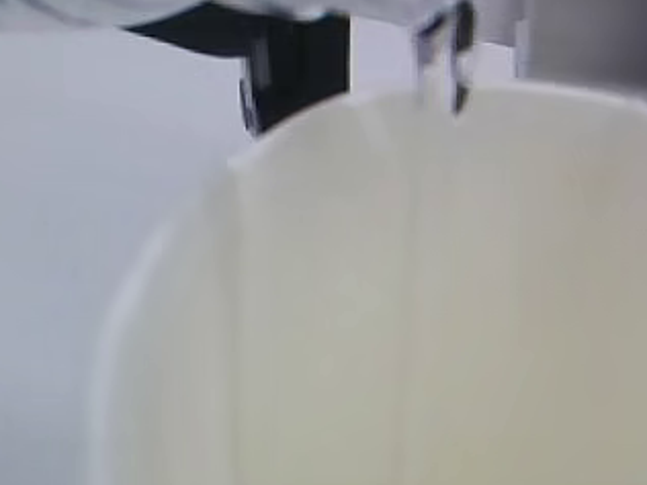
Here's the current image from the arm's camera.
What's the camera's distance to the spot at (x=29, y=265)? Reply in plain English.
The camera is 15.1 inches from the spot at (x=29, y=265).
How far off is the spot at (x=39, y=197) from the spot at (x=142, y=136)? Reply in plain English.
Roughly 2.7 inches in a straight line.
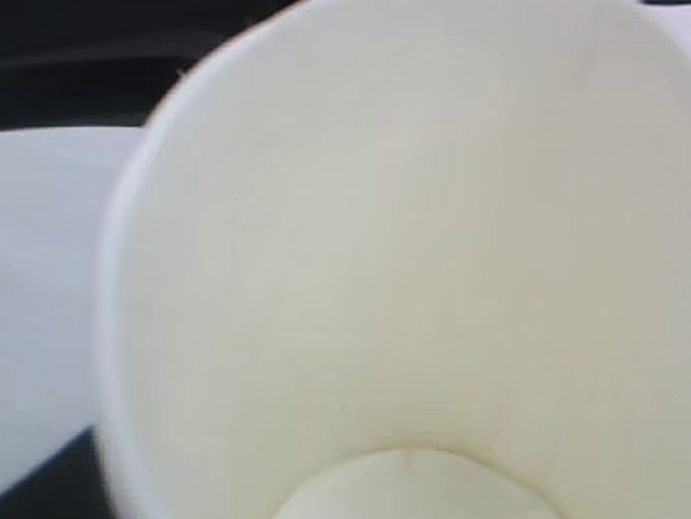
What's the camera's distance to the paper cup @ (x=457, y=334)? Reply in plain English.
The camera is 5.2 inches from the paper cup @ (x=457, y=334).
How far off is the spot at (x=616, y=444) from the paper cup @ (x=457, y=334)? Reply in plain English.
Roughly 1.0 inches in a straight line.
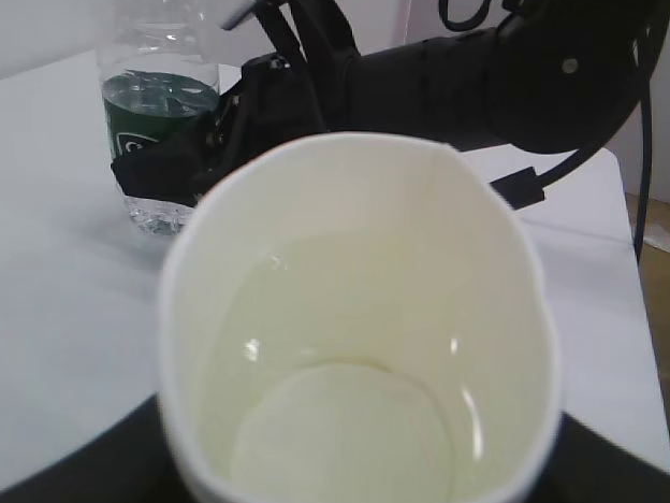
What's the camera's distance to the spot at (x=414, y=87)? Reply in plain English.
The camera is 9.5 inches from the spot at (x=414, y=87).
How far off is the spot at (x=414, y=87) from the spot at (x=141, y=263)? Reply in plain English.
Roughly 7.4 inches in a straight line.
